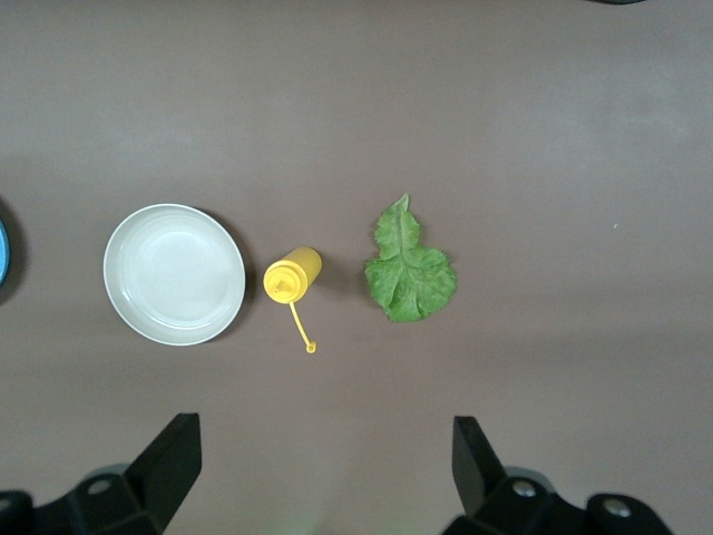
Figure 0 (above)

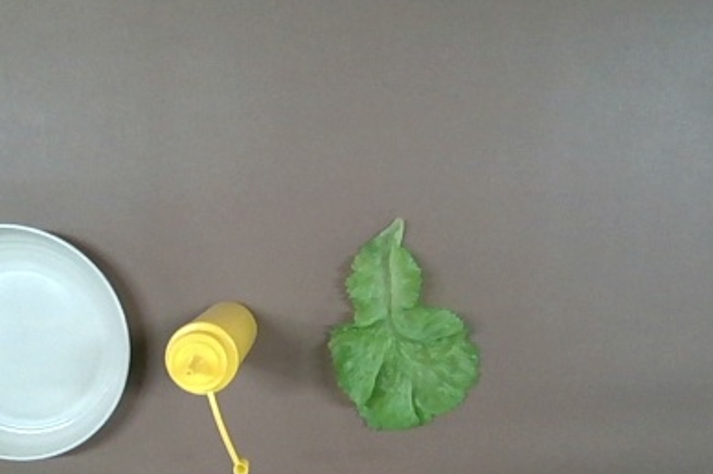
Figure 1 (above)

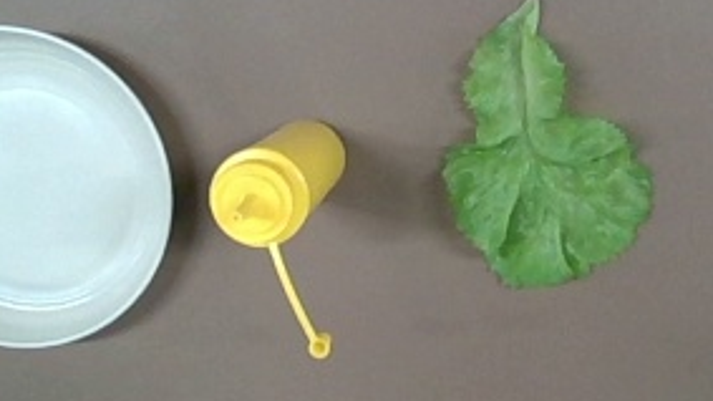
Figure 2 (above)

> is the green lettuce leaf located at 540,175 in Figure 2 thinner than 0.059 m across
No
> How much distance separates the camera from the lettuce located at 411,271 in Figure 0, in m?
0.58
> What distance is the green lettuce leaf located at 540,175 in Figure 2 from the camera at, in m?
0.58
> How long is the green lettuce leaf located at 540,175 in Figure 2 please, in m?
0.14
